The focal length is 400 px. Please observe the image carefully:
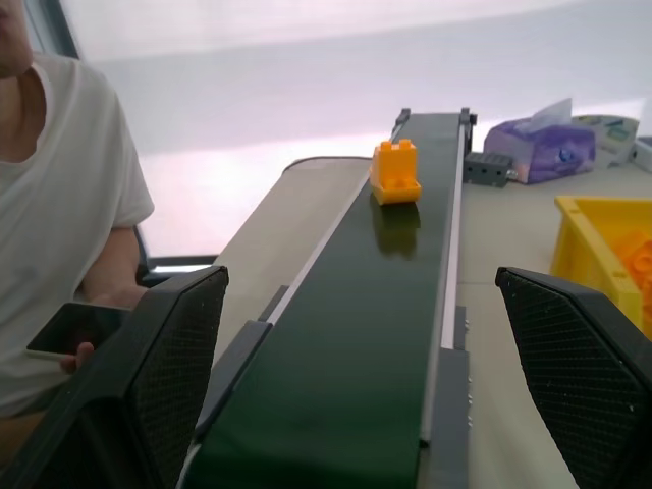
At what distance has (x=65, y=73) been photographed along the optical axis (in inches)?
22.16

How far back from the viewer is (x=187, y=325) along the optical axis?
7.6 centimetres

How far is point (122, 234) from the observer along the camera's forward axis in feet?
2.264

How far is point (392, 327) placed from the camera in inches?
7.52

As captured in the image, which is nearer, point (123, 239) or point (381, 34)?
point (123, 239)

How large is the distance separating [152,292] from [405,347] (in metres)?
0.128

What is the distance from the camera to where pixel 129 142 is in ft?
2.230

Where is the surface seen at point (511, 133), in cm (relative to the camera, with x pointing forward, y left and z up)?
(53.8, -25.1, 15.2)

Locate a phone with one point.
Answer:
(76, 325)

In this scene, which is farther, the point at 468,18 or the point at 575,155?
the point at 468,18

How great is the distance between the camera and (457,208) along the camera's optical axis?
31.8 cm

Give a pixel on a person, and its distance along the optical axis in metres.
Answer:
(62, 205), 0.559 metres

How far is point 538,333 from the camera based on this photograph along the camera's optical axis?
3.36 inches

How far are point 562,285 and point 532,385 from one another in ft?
0.080

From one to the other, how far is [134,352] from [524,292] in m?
0.080

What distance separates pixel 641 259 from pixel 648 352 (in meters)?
0.292

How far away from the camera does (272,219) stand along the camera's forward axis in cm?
50.3

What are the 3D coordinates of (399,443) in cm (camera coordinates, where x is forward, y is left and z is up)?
(13.9, -2.6, -6.8)
